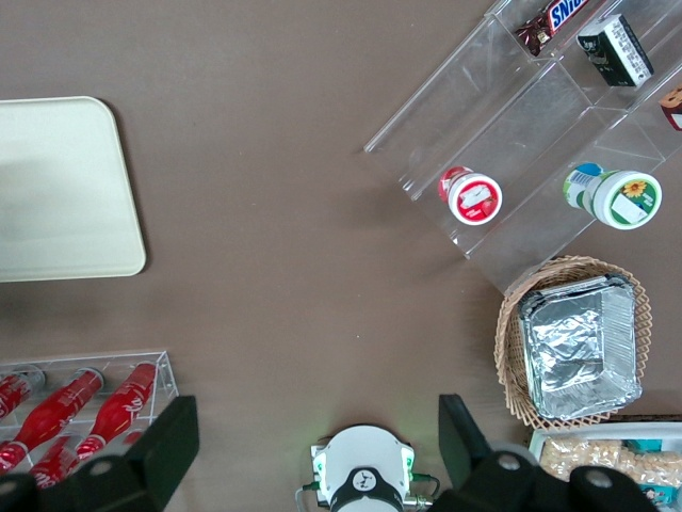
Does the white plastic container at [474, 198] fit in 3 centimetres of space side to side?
Nope.
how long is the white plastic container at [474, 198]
6.9 centimetres.
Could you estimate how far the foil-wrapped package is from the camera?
60.6 centimetres.
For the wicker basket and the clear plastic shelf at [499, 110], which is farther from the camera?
The wicker basket.
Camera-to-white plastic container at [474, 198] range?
42.8 centimetres.
